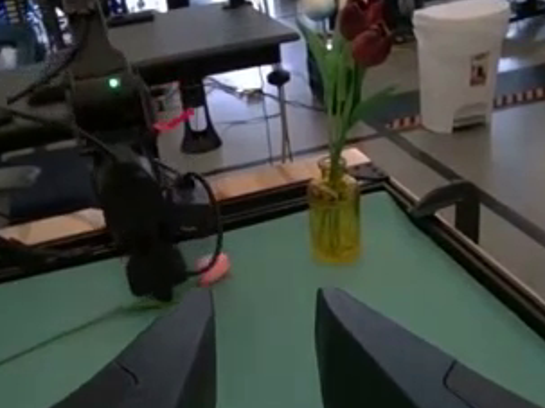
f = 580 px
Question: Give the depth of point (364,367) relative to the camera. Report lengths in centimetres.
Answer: 7.9 centimetres

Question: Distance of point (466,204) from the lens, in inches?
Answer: 32.0 inches

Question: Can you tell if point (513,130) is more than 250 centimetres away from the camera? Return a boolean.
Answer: true

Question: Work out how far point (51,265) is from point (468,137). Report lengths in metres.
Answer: 2.718 metres

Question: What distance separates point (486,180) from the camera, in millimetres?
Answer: 2690 millimetres

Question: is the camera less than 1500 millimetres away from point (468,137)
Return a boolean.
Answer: false

